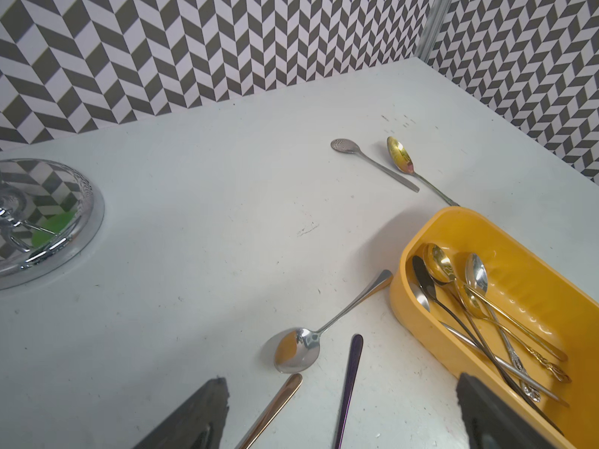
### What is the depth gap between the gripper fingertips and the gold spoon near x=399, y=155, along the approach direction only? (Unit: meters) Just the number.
0.386

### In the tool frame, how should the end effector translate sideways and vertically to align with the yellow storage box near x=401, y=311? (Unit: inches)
2.9 right / 3.7 down

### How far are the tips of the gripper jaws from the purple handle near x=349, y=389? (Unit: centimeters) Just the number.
17.3

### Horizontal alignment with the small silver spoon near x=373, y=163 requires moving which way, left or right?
right

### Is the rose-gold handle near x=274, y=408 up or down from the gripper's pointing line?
down

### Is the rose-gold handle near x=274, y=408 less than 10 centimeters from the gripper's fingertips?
no

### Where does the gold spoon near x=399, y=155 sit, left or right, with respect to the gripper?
right

